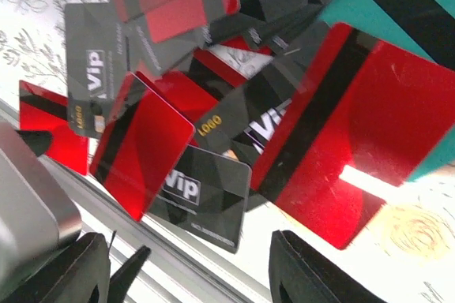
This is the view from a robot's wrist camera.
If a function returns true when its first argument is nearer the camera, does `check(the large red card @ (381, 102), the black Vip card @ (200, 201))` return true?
yes
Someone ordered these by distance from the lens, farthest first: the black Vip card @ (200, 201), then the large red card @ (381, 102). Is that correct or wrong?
correct
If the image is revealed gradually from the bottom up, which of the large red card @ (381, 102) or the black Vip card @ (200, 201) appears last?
the large red card
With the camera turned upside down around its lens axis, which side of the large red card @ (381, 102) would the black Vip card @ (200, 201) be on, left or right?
right
